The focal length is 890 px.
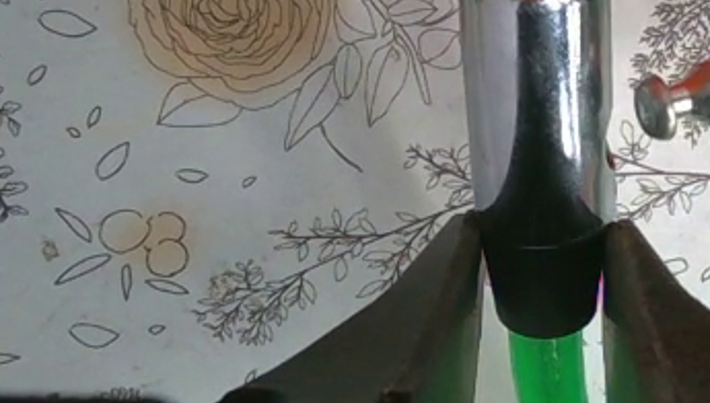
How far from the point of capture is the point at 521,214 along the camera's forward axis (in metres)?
0.131

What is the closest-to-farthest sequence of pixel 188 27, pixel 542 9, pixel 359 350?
pixel 359 350 → pixel 542 9 → pixel 188 27

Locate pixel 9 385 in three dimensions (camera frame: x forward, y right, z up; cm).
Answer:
(20.1, -6.7, -3.6)

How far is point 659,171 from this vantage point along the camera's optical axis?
0.610 feet

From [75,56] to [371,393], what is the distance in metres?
0.124

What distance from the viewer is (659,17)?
17.7 centimetres

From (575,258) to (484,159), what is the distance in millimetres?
21

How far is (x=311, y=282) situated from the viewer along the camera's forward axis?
194mm

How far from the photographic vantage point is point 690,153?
18.5 cm

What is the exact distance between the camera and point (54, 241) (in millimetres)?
193

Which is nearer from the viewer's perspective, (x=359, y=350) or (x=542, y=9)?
(x=359, y=350)

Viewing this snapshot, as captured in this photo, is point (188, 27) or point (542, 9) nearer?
point (542, 9)

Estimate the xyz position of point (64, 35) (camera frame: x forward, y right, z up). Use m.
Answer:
(0.183, -0.054, 0.032)

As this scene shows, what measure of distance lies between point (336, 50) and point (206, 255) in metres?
0.050

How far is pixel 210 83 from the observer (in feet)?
0.604

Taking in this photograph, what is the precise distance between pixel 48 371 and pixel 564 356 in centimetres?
10.7

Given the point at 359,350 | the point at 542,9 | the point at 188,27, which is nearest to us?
the point at 359,350

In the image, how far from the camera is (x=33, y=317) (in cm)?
19.7

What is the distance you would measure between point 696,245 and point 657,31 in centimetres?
4.9

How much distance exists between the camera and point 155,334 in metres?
0.197

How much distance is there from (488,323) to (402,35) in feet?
0.213

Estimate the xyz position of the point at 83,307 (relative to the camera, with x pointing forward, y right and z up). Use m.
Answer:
(0.196, -0.052, -0.021)
